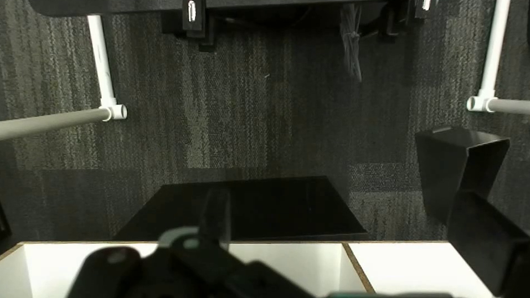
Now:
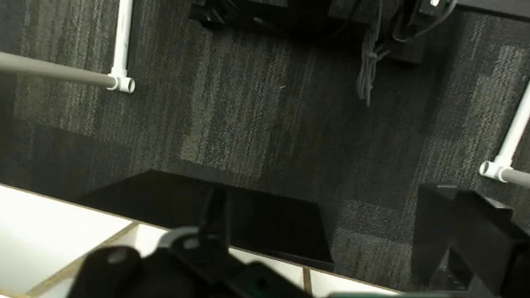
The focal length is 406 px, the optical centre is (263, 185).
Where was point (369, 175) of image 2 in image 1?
[367, 138]
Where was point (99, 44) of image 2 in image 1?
[82, 79]
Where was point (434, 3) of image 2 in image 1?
[426, 7]
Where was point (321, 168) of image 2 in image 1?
[321, 142]
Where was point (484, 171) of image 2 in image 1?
[471, 107]
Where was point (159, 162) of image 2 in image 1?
[169, 176]
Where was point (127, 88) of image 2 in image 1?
[121, 115]
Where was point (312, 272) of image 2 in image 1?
[351, 246]
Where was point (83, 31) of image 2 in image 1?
[63, 71]
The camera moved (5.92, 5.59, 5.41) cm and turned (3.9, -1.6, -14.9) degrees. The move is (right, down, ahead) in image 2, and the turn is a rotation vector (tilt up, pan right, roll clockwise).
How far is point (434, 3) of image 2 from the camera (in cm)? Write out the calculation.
Same point in image 1: (426, 7)
Lens distortion: small
With the camera's turn undone = (426, 7) rotated by (-3.9, 1.6, 14.9) degrees = (472, 85)
Disparity in y = 85 - 3 = 82 px
Pixels from centre = 85 - 185 = -100 px
Depth = (focal length * move down - pixels from centre * move ahead) / disparity = (406 * 5.59 - (-100) * 5.41) / 82 = (2269.54 - (-541)) / 82 = 2810.54 / 82 = 34.3 cm
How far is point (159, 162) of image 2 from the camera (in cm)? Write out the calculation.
Same point in image 1: (169, 176)
Lens distortion: small
With the camera's turn undone = (169, 176) rotated by (-3.9, 1.6, 14.9) degrees = (183, 181)
Disparity in x = 183 - 159 = 24 px
Pixels from centre = 183 - 263 = -80 px
Depth = (focal length * move right - pixels from centre * move ahead) / disparity = (406 * 5.92 - (-80) * 5.41) / 24 = (2403.52 - (-432.8)) / 24 = 2836.32 / 24 = 118.2 cm
